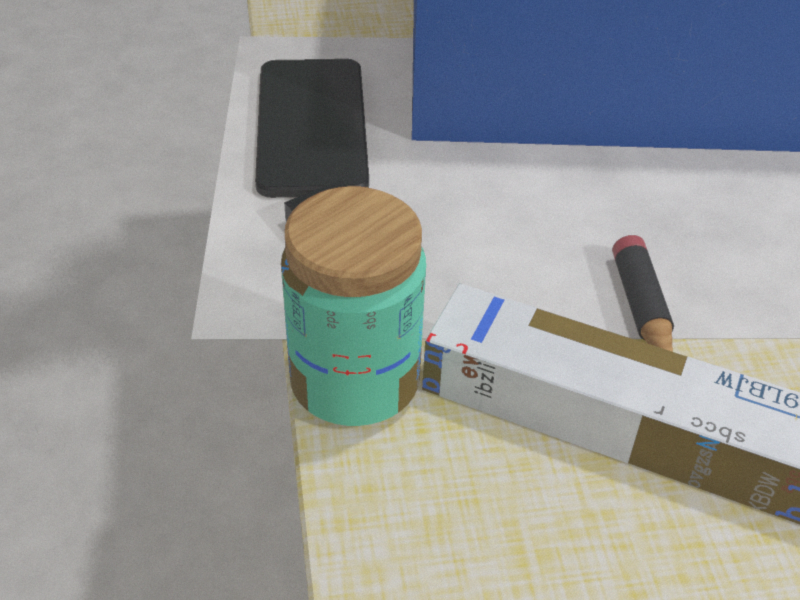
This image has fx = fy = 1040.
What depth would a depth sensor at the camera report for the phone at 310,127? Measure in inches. 26.0
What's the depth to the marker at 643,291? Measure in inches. 21.5
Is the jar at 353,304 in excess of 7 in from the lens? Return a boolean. True
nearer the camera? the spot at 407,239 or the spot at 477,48 spot at 407,239
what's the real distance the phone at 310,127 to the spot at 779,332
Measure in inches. 12.1
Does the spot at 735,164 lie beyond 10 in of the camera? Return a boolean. True
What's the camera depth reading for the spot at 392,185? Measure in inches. 24.9
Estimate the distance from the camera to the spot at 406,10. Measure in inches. 30.8
